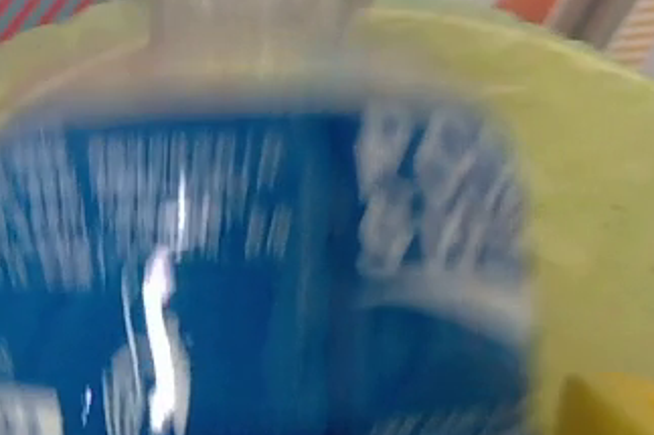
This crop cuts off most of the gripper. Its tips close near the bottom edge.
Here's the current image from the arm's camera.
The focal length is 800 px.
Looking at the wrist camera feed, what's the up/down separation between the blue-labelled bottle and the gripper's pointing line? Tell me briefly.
Should be 0.9 inches up.
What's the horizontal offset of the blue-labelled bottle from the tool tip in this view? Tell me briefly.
Around 0.1 inches to the left.
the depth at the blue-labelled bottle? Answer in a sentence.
It's 2.7 inches away.
